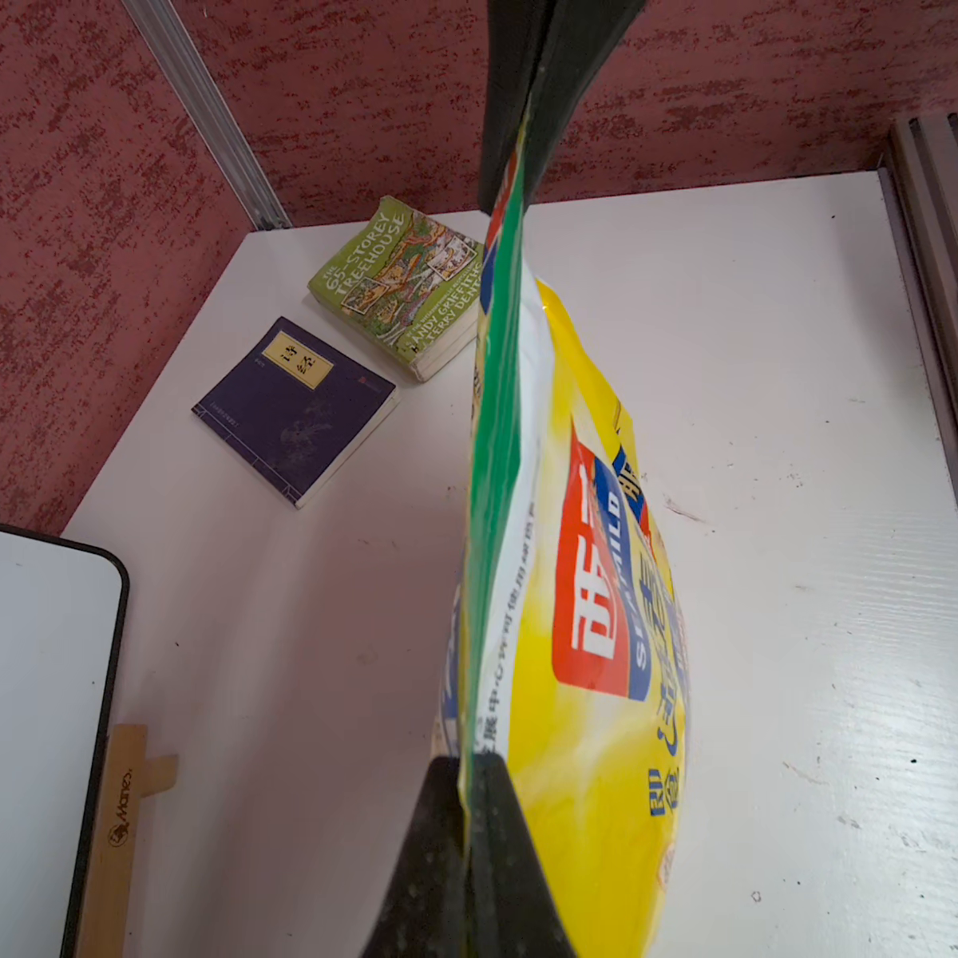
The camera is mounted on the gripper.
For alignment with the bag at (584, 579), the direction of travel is right.
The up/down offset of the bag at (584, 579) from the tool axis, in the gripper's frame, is 0.6 cm up.
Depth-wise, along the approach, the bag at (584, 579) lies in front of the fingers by 4.6 cm.
